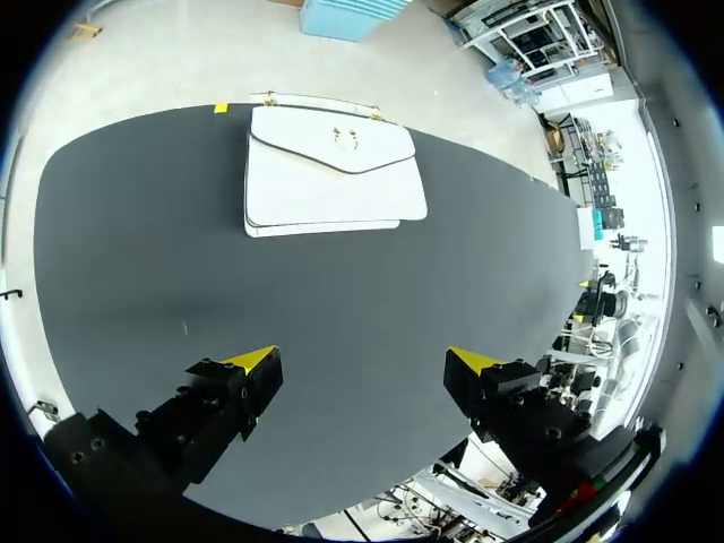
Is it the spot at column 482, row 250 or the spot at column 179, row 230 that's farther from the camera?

The spot at column 482, row 250

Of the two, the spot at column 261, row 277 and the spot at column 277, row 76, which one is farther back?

The spot at column 277, row 76

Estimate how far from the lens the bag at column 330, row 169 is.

0.21 meters

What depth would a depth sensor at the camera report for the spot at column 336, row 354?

0.29 meters

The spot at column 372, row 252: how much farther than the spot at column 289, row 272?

0.05 meters

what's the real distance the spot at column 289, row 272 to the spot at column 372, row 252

0.11 meters

